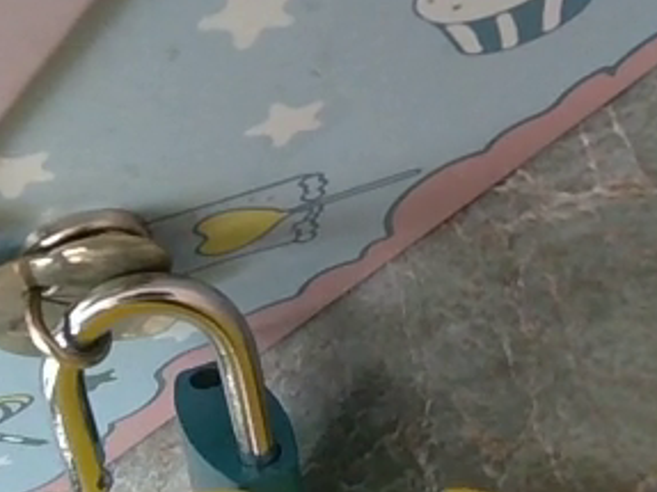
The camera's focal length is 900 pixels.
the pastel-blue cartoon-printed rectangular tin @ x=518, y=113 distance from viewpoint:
9 cm
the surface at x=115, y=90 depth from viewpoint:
7 cm
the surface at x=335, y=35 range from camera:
7 cm
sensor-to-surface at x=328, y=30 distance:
7 cm
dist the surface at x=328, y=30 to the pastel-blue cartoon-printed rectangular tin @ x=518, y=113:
3 cm
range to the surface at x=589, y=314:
9 cm
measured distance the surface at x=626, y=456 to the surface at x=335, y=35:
5 cm
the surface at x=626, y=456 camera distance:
9 cm
